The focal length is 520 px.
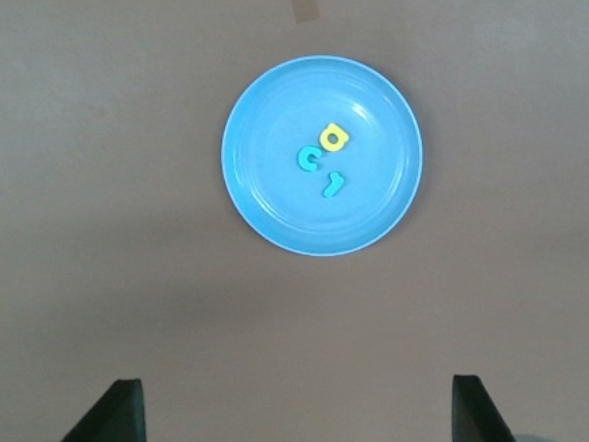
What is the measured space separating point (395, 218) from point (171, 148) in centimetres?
24.1

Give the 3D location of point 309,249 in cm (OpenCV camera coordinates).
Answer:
(1.6, 2.9, 53.8)

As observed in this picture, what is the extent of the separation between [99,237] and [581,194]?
1.676 feet

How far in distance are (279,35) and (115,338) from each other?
0.37 meters

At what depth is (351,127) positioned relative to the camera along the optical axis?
20.50 inches

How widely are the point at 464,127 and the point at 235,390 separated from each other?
0.38 metres

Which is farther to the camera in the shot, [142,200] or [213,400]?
[213,400]

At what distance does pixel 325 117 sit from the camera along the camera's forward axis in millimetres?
521

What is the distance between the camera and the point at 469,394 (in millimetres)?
136

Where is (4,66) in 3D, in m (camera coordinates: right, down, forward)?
(-0.296, -0.159, 0.546)

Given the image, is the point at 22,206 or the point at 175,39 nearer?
the point at 175,39

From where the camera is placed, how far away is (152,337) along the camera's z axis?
595mm

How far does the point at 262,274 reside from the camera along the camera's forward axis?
22.37 inches

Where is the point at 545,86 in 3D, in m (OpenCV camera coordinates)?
(0.252, -0.135, 0.499)

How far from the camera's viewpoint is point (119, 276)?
0.58m

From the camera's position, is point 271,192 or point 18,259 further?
point 18,259

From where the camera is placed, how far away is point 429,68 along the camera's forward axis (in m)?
0.51

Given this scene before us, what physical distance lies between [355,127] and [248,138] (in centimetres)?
10.8

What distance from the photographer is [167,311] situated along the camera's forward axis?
1.927 feet

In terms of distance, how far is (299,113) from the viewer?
523mm

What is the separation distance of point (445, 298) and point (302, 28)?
1.042 ft
